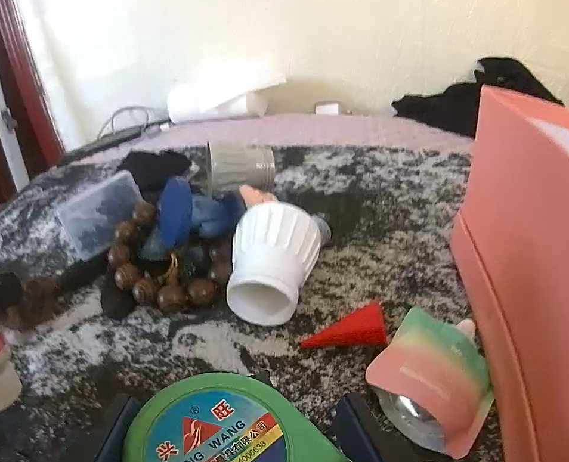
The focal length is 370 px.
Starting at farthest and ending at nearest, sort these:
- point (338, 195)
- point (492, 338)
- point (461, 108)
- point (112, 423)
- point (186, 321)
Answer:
point (461, 108) > point (338, 195) > point (186, 321) > point (492, 338) > point (112, 423)

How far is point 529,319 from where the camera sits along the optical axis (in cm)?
13.7

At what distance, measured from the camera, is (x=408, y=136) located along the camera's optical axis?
1.438 ft

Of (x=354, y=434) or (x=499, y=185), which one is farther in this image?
(x=499, y=185)

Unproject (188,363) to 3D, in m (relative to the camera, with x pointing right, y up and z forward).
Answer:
(-0.055, -0.076, 0.196)

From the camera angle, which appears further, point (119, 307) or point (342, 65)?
point (342, 65)

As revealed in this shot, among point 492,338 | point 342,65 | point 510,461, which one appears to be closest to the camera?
point 510,461

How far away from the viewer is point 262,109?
1.849ft

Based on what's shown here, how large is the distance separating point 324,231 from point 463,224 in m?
0.100

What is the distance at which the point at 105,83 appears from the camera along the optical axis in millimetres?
705

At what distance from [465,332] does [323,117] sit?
0.410 m

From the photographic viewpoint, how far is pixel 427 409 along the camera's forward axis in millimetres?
139

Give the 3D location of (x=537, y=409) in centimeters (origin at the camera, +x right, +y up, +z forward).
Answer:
(11.2, -6.7, 11.6)

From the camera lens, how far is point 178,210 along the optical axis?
235 millimetres

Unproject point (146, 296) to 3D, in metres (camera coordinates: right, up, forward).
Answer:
(-0.093, -0.043, 0.233)

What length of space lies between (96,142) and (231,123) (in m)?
0.258

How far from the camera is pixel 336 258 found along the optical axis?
10.16 inches

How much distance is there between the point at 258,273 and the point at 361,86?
0.520 meters

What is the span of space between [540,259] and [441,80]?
0.541 meters

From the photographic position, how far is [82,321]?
0.230m

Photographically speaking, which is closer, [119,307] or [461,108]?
[119,307]

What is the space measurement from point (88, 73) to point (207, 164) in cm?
60.5

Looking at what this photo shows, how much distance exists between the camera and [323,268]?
251mm
